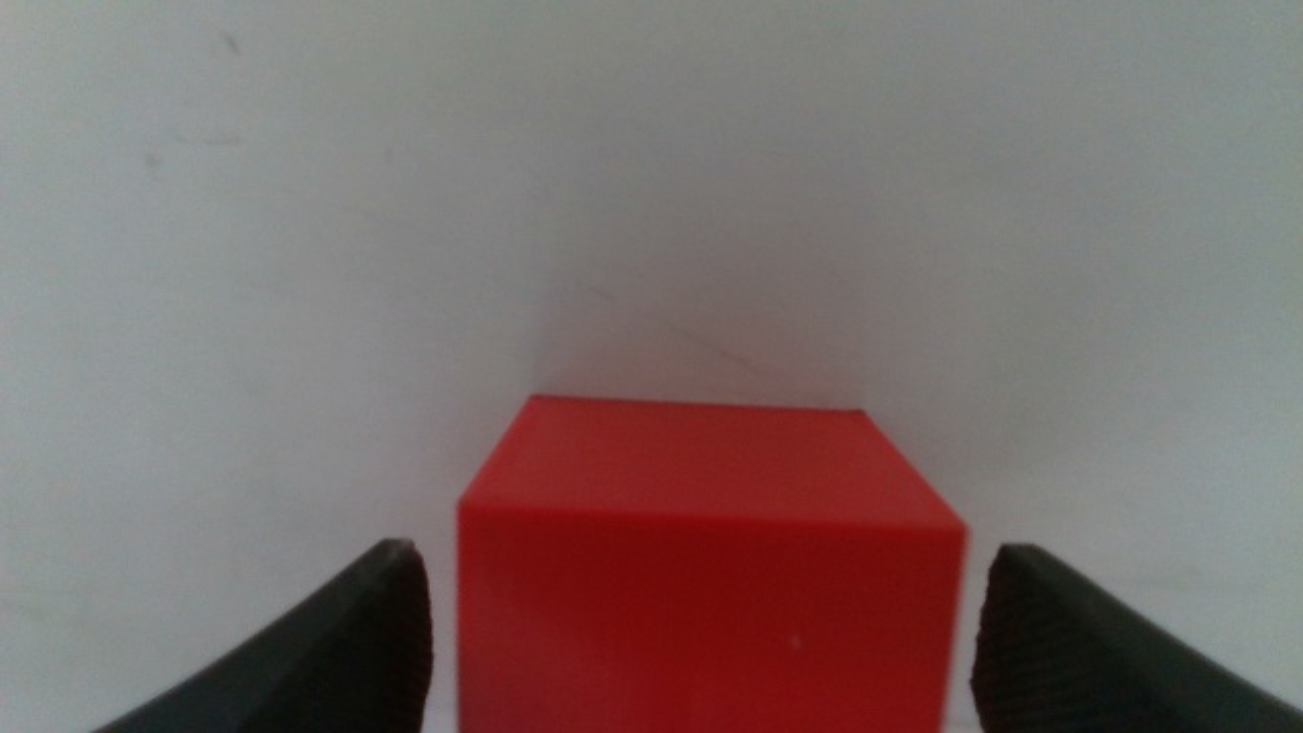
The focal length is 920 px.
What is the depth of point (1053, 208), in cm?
14.2
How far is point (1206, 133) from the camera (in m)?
0.14
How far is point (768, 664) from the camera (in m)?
0.10
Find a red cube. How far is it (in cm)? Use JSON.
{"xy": [709, 558], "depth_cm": 9.9}
